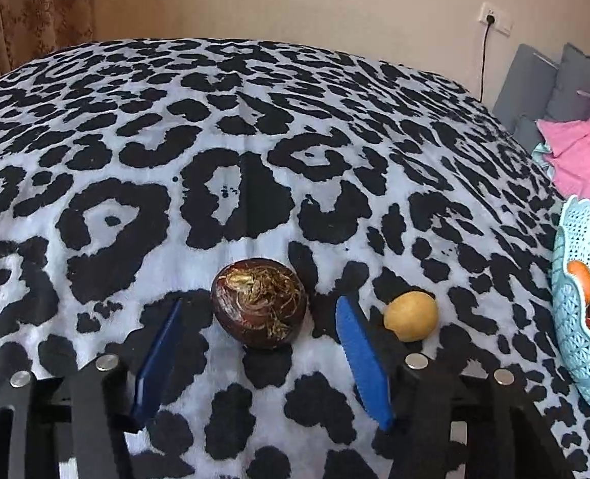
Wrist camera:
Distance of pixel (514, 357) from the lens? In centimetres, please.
Pixel (514, 357) has a depth from the camera of 15.5 centimetres.

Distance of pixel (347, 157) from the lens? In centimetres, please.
Pixel (347, 157) has a depth from the camera of 22.8 centimetres.

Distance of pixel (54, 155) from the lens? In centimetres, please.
Pixel (54, 155) has a depth from the camera of 16.9 centimetres.

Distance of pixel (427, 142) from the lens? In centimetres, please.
Pixel (427, 142) has a depth from the camera of 27.8 centimetres.

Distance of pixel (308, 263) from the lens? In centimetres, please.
Pixel (308, 263) has a depth from the camera of 16.9 centimetres.

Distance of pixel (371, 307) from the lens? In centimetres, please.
Pixel (371, 307) has a depth from the camera of 16.1 centimetres.

